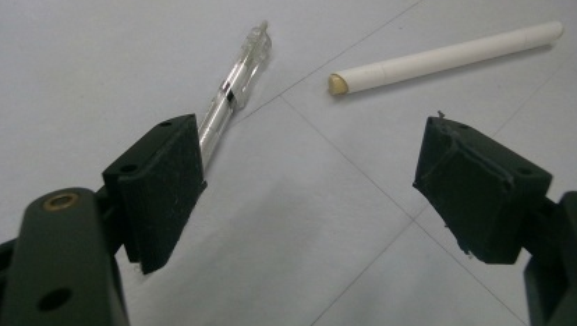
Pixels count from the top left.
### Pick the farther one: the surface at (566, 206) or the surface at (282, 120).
surface at (282, 120)

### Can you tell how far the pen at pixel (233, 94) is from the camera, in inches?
6.1

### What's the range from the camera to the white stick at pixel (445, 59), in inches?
6.5

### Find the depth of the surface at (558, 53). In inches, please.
7.2

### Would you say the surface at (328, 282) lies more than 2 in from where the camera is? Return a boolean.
true

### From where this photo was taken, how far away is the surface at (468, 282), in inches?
4.8

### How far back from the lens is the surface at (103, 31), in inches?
7.3

